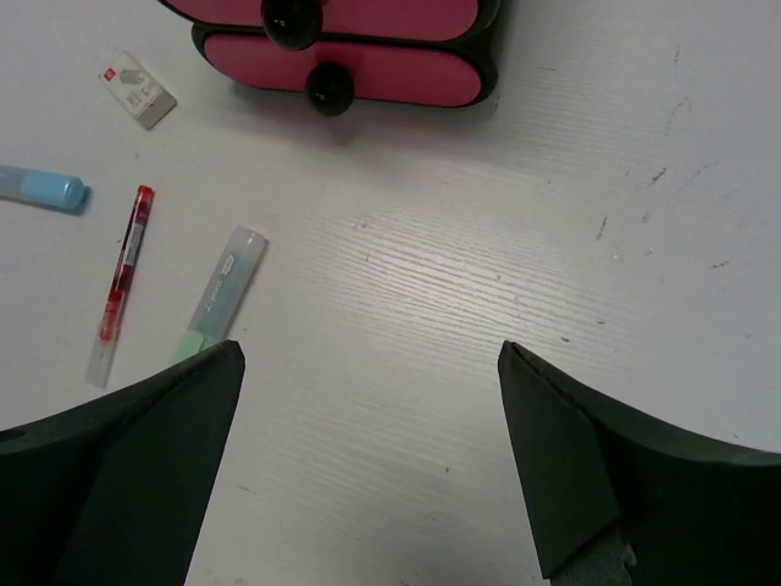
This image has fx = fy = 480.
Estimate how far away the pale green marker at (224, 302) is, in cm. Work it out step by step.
Actual size ≈ 2.4 cm
Endpoints: (204, 293), (237, 308)
Size in the image = √((237 − 204)² + (308 − 293)²) = 36 px
Depth = focal length × actual size ÷ size in the image = 480 × 2.4 ÷ 36 = 32.0 cm
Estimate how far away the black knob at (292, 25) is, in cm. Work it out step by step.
Actual size ≈ 2.9 cm
Endpoints: (262, 25), (321, 25)
Size in the image = 321 − 262 = 59 px
Depth = focal length × actual size ÷ size in the image = 480 × 2.9 ÷ 59 = 23.6 cm
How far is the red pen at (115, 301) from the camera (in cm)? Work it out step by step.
Actual size ≈ 14.2 cm
Endpoints: (94, 384), (146, 187)
Size in the image = √((146 − 94)² + (384 − 187)²) = 204 px
Depth = focal length × actual size ÷ size in the image = 480 × 14.2 ÷ 204 = 33.4 cm
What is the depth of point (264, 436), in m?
0.29
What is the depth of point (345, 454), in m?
0.28
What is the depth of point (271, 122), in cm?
33.6
